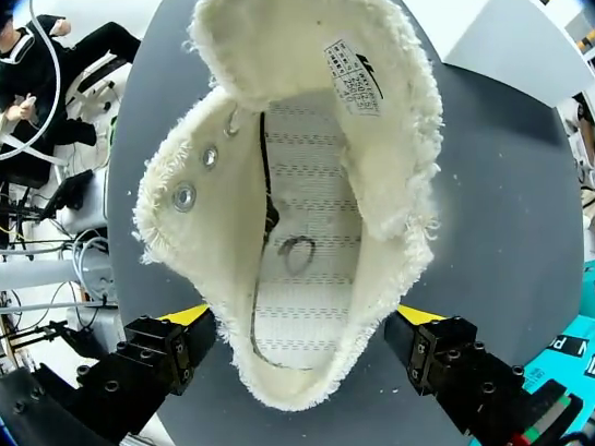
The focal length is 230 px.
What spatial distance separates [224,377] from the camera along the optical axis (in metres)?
0.153

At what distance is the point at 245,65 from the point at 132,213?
16.9 cm

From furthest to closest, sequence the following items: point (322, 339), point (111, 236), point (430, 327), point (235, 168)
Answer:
point (111, 236), point (322, 339), point (235, 168), point (430, 327)

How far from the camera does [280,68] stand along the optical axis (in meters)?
0.070

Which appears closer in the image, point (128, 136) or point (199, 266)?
point (199, 266)

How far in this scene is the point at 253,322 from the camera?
0.472 feet

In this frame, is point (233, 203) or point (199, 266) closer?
point (199, 266)

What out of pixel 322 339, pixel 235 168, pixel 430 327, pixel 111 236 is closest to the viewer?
pixel 430 327

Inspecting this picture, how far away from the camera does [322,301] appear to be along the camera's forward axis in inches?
5.69

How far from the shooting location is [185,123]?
6.7 centimetres

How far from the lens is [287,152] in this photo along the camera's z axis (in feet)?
0.509

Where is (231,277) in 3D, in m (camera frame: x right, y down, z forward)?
(-0.031, 0.026, 0.105)

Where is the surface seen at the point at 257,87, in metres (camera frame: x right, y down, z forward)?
(-0.015, -0.050, 0.074)

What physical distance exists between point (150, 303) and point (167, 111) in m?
0.171

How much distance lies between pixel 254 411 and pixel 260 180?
0.632ft

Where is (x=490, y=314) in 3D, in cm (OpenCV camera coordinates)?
(18.5, 8.7, 14.9)

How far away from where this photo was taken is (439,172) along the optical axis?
16.1cm

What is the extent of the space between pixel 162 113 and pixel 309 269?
0.190 meters

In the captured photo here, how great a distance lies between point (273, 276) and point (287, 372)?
71 millimetres

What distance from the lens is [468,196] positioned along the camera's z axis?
0.159 metres

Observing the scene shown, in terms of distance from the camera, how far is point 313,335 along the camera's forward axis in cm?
14.2

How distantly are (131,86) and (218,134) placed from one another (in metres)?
0.223

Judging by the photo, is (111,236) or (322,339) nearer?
(322,339)
